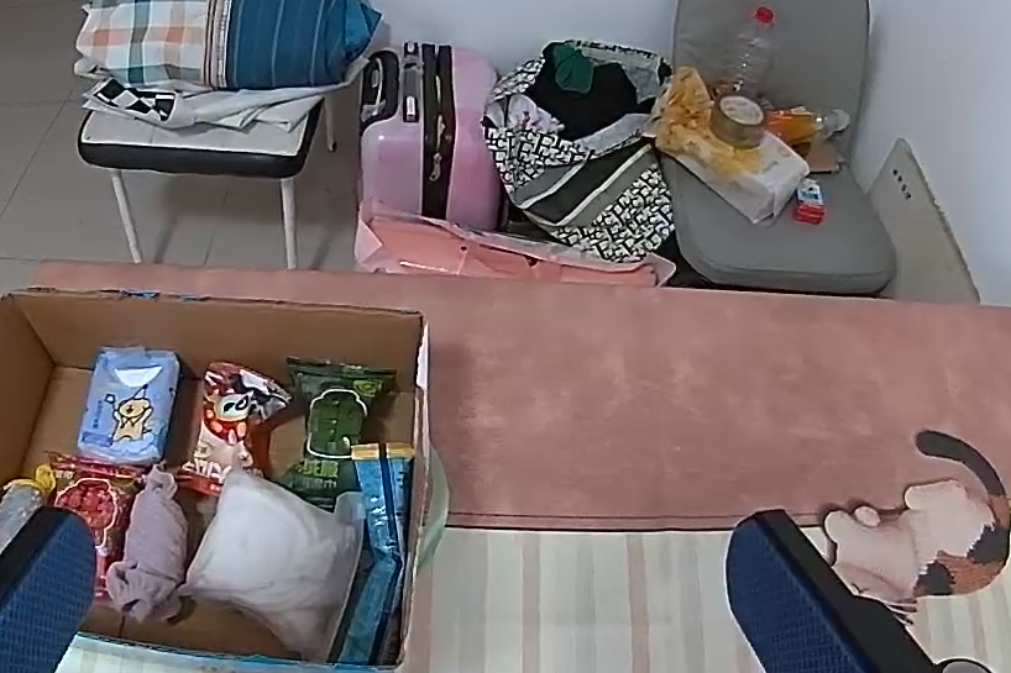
[request] If a gripper can open just wide enough to grasp the blue snack bag at pixel x=129, y=408, can it open wide enough to grasp the pink suitcase at pixel x=424, y=151?
[reply] no
[request] If a gripper can open just wide enough to grasp the pink suitcase at pixel x=424, y=151, can it open wide enough to grasp the blue snack bag at pixel x=129, y=408?
[reply] yes
